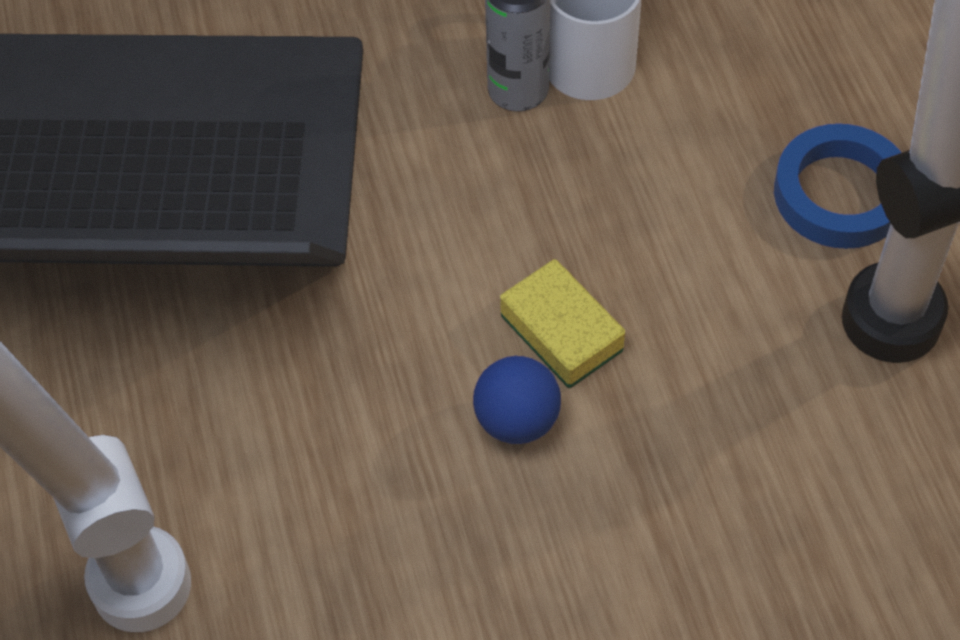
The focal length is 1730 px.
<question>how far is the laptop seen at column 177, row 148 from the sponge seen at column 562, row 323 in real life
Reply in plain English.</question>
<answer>Between the sponge seen at column 562, row 323 and the laptop seen at column 177, row 148, the distance is 37 centimeters.</answer>
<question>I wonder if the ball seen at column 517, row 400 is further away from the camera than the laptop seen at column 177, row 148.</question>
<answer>no</answer>
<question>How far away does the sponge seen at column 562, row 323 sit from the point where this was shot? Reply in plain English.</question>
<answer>Seen from the camera, the sponge seen at column 562, row 323 lies at a depth of 134 centimeters.</answer>
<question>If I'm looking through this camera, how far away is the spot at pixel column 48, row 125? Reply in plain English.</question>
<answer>The range from the camera to the spot at pixel column 48, row 125 is 148 centimeters.</answer>
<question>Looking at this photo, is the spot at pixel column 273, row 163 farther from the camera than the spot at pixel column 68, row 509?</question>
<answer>yes</answer>
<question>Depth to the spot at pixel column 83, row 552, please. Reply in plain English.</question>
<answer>The z-distance from the camera to the spot at pixel column 83, row 552 is 113 centimeters.</answer>
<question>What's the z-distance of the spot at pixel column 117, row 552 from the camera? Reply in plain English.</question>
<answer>Relative to the camera, the spot at pixel column 117, row 552 sits at a depth of 115 centimeters.</answer>
